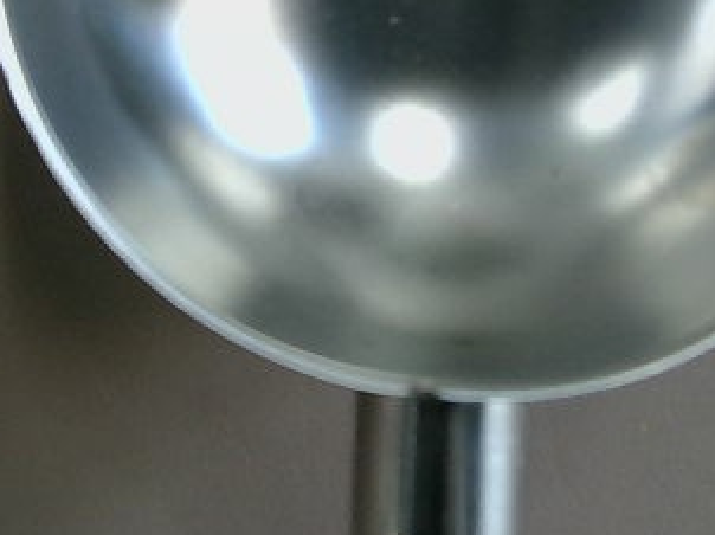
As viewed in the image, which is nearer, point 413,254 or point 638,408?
point 413,254

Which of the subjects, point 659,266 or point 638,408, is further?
point 638,408

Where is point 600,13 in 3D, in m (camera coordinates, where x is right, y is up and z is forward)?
(0.031, 0.033, 0.142)

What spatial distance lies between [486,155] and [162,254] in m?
0.043

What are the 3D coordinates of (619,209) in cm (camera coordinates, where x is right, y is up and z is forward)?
(3.3, 0.8, 14.1)

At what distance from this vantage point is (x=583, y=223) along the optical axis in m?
0.141

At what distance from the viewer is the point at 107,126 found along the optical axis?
132 millimetres

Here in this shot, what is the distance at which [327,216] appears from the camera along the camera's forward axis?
0.451 ft

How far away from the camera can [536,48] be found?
141mm

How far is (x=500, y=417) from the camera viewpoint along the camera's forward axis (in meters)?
0.129

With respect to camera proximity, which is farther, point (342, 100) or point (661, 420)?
point (661, 420)

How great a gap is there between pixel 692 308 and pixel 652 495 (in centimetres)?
4.5

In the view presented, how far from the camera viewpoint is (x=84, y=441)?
0.159 meters

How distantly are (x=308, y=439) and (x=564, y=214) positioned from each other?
5.2cm

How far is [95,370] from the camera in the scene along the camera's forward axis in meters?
0.157

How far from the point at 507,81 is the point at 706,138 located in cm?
2.7

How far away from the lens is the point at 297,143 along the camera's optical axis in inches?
5.44

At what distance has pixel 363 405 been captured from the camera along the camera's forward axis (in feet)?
0.439

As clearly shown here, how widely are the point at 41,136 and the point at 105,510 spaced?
0.062 meters

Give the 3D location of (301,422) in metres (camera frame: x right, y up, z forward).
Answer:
(-0.008, -0.023, 0.163)

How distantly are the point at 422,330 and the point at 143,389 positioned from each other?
4.7cm
